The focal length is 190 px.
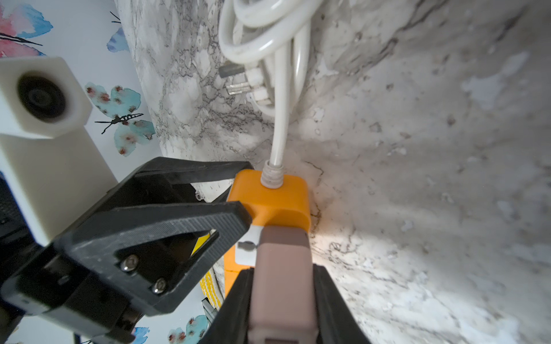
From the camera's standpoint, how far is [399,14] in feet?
0.24

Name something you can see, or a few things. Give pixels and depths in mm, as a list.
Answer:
- pinkish-brown plug [283, 268]: 80 mm

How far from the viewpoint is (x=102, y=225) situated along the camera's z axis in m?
0.09

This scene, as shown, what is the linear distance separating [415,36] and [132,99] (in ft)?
1.77

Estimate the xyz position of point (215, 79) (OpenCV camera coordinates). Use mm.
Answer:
(-57, -79, 179)

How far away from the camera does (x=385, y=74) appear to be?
81 millimetres

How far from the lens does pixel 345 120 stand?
0.325 feet

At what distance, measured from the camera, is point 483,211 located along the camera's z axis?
0.07m

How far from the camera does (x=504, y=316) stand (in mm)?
74

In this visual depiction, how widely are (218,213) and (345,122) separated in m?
0.08

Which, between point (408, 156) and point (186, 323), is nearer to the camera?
point (408, 156)

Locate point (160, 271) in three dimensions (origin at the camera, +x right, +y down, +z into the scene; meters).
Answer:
(-0.065, 0.052, 0.108)

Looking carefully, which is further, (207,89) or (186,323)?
(186,323)

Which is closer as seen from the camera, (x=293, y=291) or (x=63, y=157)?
(x=293, y=291)

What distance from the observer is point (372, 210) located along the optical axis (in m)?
0.10

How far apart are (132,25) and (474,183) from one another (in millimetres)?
483

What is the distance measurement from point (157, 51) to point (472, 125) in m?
0.34

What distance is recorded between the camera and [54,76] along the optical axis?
3.49 inches
